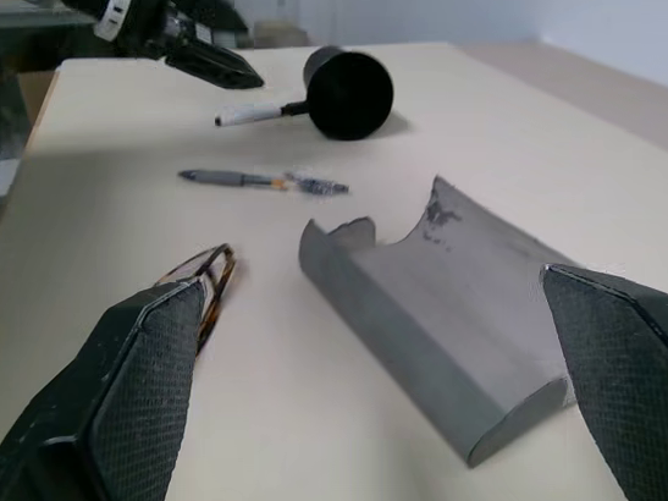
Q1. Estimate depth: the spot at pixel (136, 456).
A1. 6.6cm

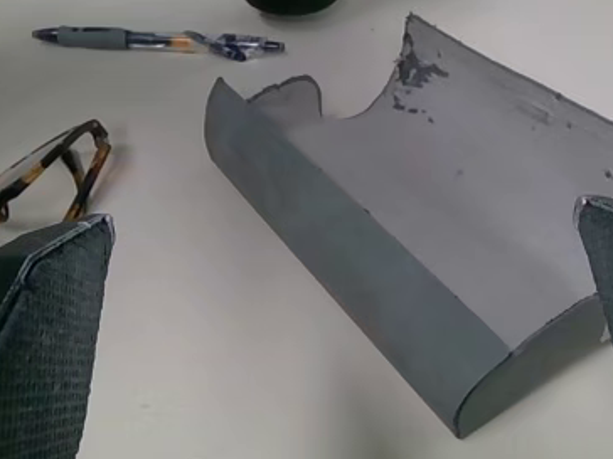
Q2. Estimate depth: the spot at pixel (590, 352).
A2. 20.1cm

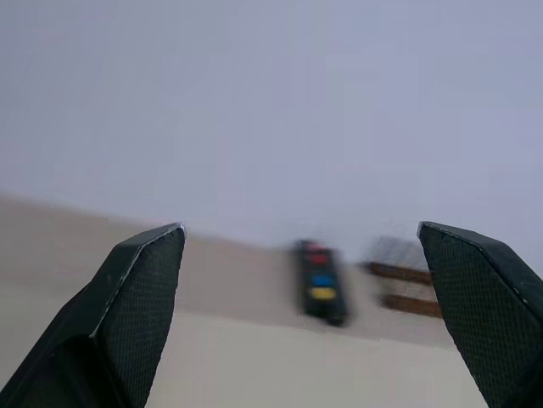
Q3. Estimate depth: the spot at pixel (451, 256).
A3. 8.5cm

